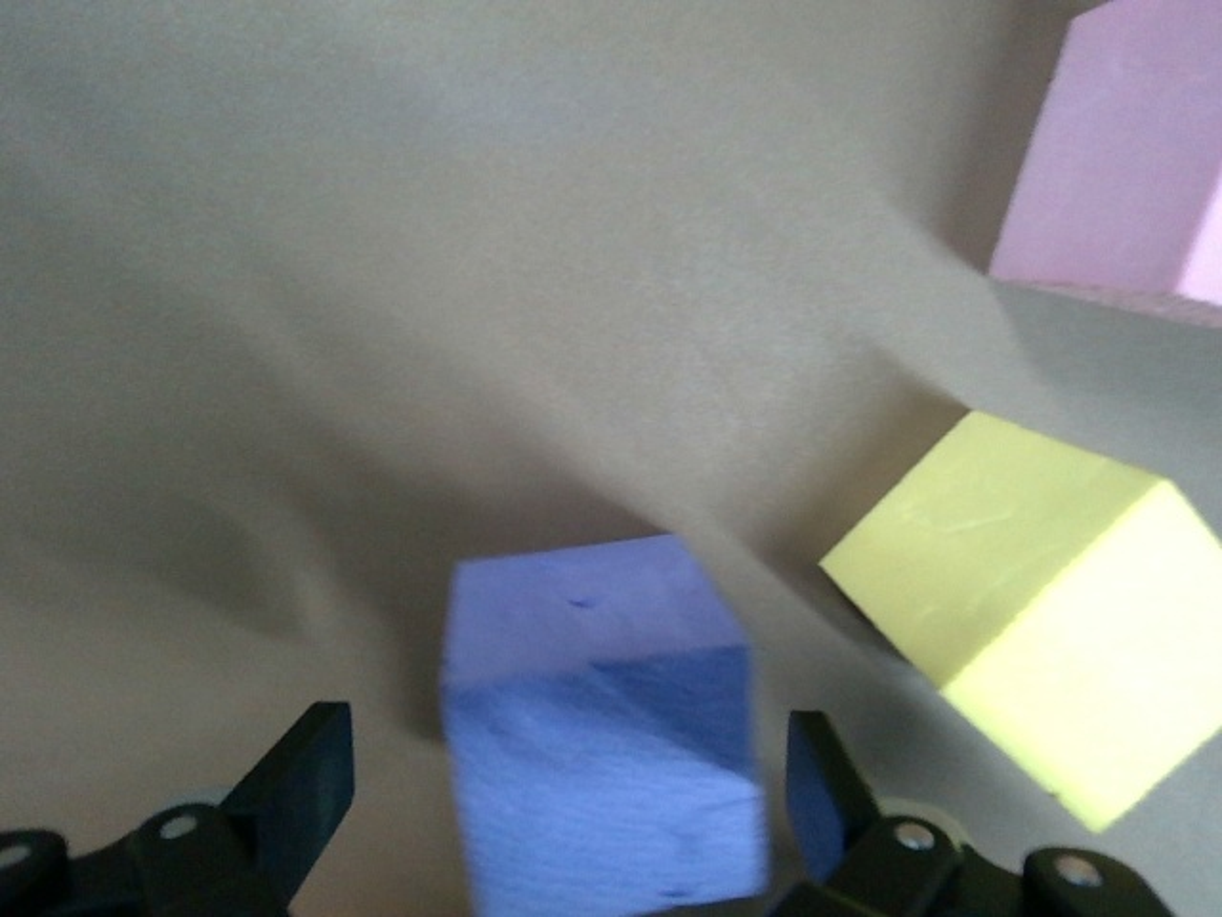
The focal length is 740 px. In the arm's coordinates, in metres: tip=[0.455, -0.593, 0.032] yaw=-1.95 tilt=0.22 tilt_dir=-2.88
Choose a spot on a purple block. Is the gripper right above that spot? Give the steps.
Purple block: pixel (596, 679)
Where the gripper would land: (570, 746)
Error right in the image ≈ 0.004 m
Error up in the image ≈ 0.030 m
Image right, in the arm's axes = (cos(yaw), sin(yaw)) = (cos(-1.95), sin(-1.95)) = (-0.370, -0.929)
Image up, in the arm's axes = (-sin(yaw), cos(yaw)) = (0.929, -0.370)
Move = error right × image right + error up × image up = 0.004 × (-0.370, -0.929) + 0.030 × (0.929, -0.370) = (0.026, -0.015) m
Target = tip + move = (0.455, -0.593) + (0.026, -0.015) = (0.481, -0.608) m
Distance to move = √(0.026² + (-0.015)²) = 0.030 m
Lined up (within 0.02 m)? 0.030 ≥ 0.02, so no
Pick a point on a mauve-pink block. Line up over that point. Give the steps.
Mauve-pink block: pixel (1114, 220)
Where the gripper would land: (570, 746)
Error right in the image ≈ 0.117 m
Error up in the image ≈ 0.110 m
Image right, in the arm's axes = (cos(yaw), sin(yaw)) = (cos(-1.95), sin(-1.95)) = (-0.370, -0.929)
Image up, in the arm's axes = (-sin(yaw), cos(yaw)) = (0.929, -0.370)
Move = error right × image right + error up × image up = 0.117 × (-0.370, -0.929) + 0.110 × (0.929, -0.370) = (0.059, -0.149) m
Target = tip + move = (0.455, -0.593) + (0.059, -0.149) = (0.514, -0.742) m
Distance to move = √(0.059² + (-0.149)²) = 0.160 m
Lined up before the move (within 0.02 m)? 0.160 ≥ 0.02, so no
